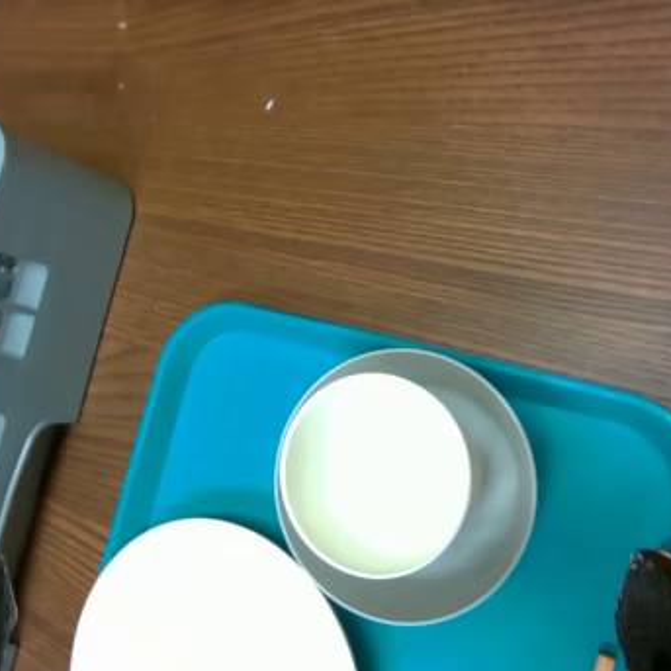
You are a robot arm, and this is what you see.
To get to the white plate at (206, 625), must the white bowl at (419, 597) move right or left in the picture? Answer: left
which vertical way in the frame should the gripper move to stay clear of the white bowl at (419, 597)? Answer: up
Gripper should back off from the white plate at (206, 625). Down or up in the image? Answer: up
